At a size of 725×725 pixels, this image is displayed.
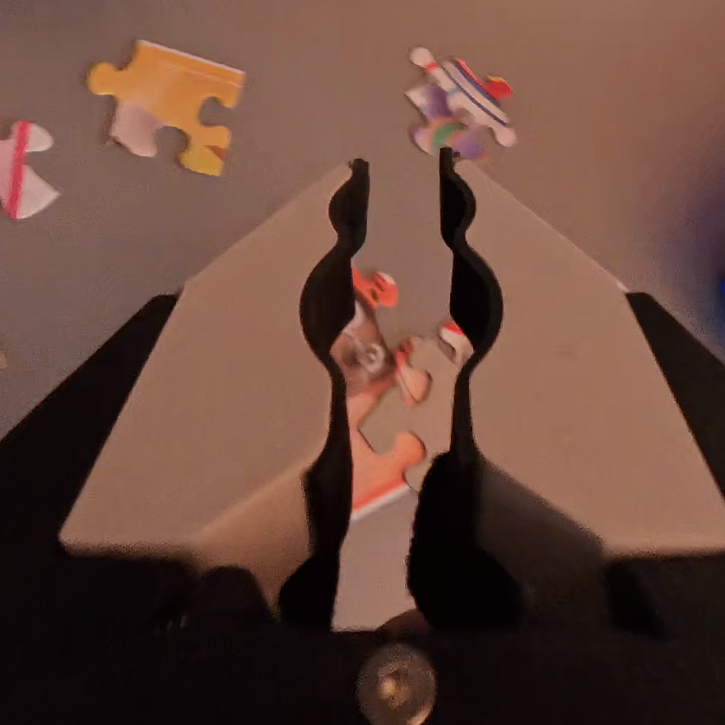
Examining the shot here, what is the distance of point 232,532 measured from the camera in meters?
0.07

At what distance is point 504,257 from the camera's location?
9.9cm

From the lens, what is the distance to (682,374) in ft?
0.27

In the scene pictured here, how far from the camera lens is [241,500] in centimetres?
7.1

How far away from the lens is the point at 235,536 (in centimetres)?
7.0

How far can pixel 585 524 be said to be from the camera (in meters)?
0.07

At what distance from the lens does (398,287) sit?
218 mm

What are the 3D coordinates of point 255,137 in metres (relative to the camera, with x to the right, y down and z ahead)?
(-0.034, -0.076, 0.209)

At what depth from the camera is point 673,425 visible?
0.08 metres

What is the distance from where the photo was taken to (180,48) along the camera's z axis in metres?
0.20
